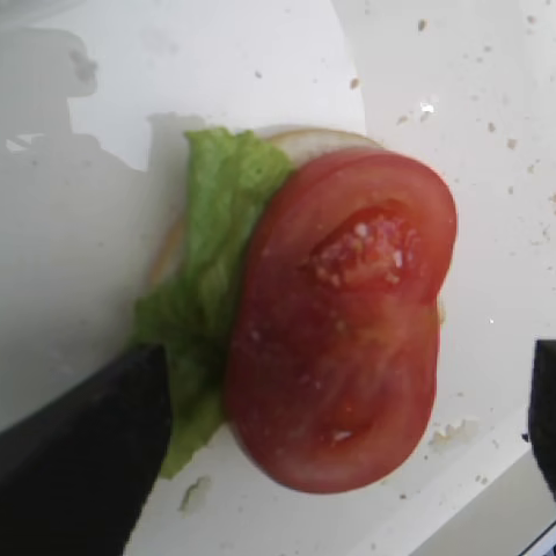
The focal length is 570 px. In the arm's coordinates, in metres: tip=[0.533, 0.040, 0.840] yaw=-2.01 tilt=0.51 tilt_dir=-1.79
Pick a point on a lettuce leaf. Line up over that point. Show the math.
Lettuce leaf: pixel (236, 170)
Spot straight below the gripper: (308, 345)
Gap right in the picture ≈ -0.015 m
Gap up in the picture ≈ 0.043 m
Picture right, in the arm's axes = (cos(yaw), sin(yaw)) = (cos(-2.01), sin(-2.01)) = (-0.425, -0.905)
Picture up, in the arm's axes = (-sin(yaw), cos(yaw)) = (0.905, -0.425)
Move = gap right × picture right + gap up × picture up = -0.015 × (-0.425, -0.905) + 0.043 × (0.905, -0.425) = (0.045, -0.005) m
Target = tip + move = (0.533, 0.040) + (0.045, -0.005) = (0.578, 0.035) m
Length of the move = √(0.045² + (-0.005)²) = 0.045 m
Lined up before the move (within 0.02 m)? 0.045 ≥ 0.02, so no
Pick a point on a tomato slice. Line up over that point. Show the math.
Tomato slice: pixel (331, 375)
Spot straight below the gripper: (308, 345)
Gap right in the picture ≈ 0.006 m
Gap up in the picture ≈ -0.010 m
Picture right, in the arm's axes = (cos(yaw), sin(yaw)) = (cos(-2.01), sin(-2.01)) = (-0.425, -0.905)
Picture up, in the arm's axes = (-sin(yaw), cos(yaw)) = (0.905, -0.425)
Move = gap right × picture right + gap up × picture up = 0.006 × (-0.425, -0.905) + (-0.010) × (0.905, -0.425) = (-0.012, -0.001) m
Target = tip + move = (0.533, 0.040) + (-0.012, -0.001) = (0.521, 0.039) m
Length of the move = √((-0.012)² + (-0.001)²) = 0.012 m
Lined up before the move (within 0.02 m)? 0.012 < 0.02, so yes
